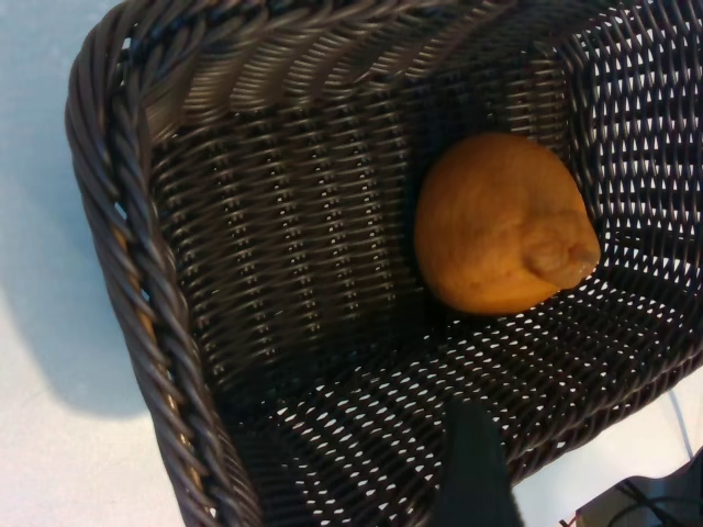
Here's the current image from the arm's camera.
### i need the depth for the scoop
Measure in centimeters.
I'd need a view that shows the scoop, and this one doesn't.

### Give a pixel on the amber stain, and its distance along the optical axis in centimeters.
I can't spot any amber stain.

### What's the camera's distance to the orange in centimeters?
approximately 16.6 centimetres

